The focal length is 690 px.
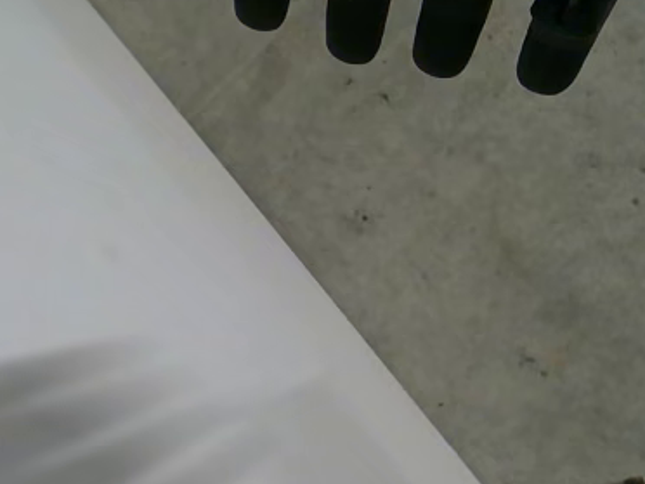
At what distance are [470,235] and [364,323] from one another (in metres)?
0.131

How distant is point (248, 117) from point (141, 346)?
440 millimetres

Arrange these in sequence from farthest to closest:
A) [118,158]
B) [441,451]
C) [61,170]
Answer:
[441,451] > [118,158] > [61,170]

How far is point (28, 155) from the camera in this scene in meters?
0.372

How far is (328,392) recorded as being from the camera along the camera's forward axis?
48.7cm

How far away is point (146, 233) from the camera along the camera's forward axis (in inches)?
16.74

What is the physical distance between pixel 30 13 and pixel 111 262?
309 millimetres

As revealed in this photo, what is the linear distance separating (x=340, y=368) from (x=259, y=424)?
191 millimetres

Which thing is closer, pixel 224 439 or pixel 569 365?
pixel 224 439

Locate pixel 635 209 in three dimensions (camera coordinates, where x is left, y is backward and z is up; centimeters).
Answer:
(-26.5, -62.7, 2.6)

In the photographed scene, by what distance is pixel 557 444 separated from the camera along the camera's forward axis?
2.102 feet

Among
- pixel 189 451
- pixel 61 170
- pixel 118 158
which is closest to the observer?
pixel 189 451

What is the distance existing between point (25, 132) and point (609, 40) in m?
0.495

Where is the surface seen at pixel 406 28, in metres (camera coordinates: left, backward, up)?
(-0.077, -0.683, 0.201)

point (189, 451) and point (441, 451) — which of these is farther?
point (441, 451)

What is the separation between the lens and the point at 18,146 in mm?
369

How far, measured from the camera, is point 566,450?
2.094ft

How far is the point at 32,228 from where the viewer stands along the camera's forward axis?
321 millimetres

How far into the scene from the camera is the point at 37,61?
1.604 feet

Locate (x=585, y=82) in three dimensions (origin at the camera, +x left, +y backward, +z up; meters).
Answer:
(-0.225, -0.640, 0.137)

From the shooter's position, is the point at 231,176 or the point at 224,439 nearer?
the point at 224,439

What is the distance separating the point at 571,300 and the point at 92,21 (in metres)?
0.537

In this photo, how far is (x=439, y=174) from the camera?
67.3cm
